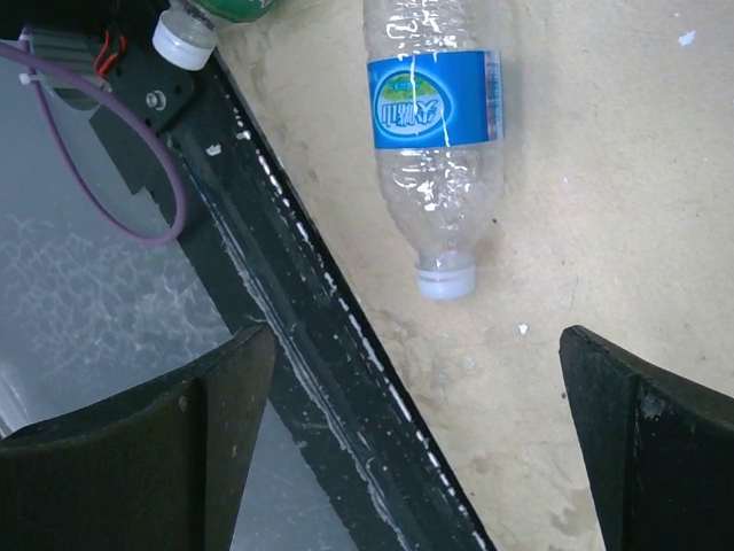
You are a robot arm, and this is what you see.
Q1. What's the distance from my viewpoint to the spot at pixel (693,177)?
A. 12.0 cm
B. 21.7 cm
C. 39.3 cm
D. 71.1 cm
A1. B. 21.7 cm

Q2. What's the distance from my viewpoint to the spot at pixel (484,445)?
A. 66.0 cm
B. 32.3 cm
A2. B. 32.3 cm

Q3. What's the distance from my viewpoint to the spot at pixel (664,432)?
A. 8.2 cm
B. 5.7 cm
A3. A. 8.2 cm

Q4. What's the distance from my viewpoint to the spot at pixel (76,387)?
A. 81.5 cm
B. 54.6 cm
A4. B. 54.6 cm

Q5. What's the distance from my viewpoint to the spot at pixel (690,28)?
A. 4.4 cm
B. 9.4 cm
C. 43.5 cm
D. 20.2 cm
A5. D. 20.2 cm

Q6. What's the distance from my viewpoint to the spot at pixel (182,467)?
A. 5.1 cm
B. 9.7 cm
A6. B. 9.7 cm

